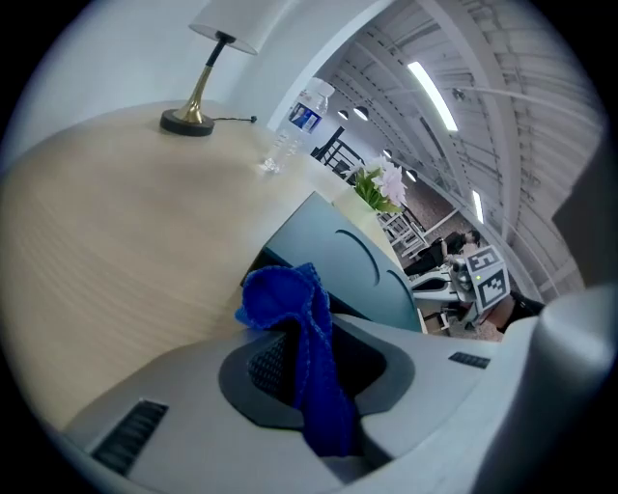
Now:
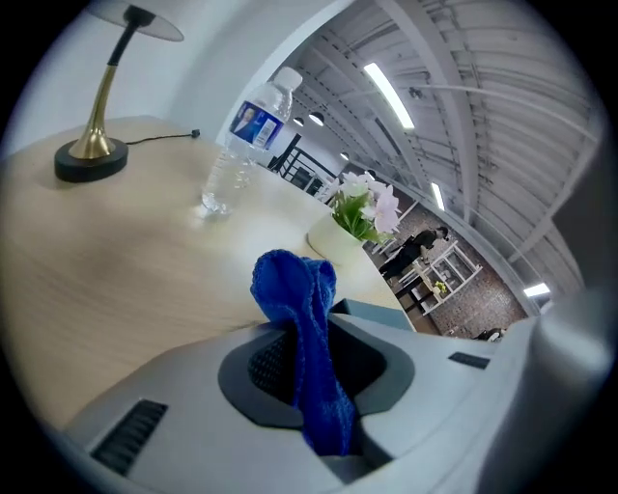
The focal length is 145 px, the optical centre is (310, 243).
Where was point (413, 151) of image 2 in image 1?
[457, 156]
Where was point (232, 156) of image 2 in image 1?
[286, 136]
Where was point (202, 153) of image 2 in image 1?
[259, 134]
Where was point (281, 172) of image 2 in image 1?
[322, 161]
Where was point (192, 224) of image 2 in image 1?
[258, 172]
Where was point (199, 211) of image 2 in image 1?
[262, 167]
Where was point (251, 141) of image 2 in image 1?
[301, 127]
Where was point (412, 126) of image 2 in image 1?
[456, 129]
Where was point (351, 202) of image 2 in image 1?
[367, 176]
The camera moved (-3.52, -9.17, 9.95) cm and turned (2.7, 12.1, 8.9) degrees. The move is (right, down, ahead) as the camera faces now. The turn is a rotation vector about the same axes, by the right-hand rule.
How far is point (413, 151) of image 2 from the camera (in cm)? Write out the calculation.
In image 1: (457, 156)
Lens distortion: too large to triangulate
Estimated depth ≈ 296.5 cm
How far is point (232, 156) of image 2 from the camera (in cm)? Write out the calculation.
In image 1: (286, 136)
Lens distortion: too large to triangulate
Estimated depth ≈ 16.1 cm
